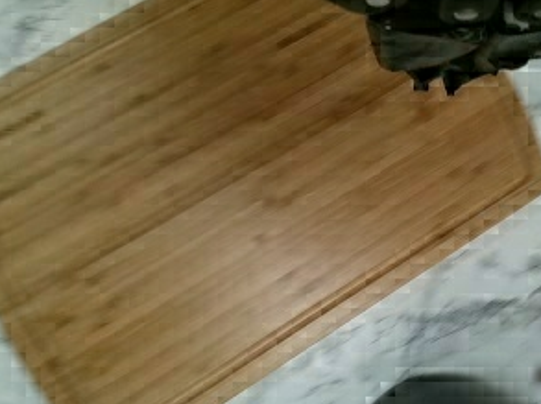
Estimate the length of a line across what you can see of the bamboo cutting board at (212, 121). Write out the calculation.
Real size ≈ 29.4 cm
Endpoints: (147, 0), (325, 332)
Apparent size = √((325 − 147)² + (332 − 0)²) = 377 px
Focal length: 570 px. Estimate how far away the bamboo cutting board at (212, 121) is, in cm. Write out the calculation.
Depth = focal length × real size ÷ apparent size = 570 × 29.4 ÷ 377 = 44.5 cm
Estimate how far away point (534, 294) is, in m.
0.46
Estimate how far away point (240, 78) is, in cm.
44.7
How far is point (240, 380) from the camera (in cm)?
41.9
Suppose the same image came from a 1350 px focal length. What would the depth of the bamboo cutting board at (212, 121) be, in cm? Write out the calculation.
Depth = focal length × real size ÷ apparent size = 1350 × 29.4 ÷ 377 = 105.3 cm
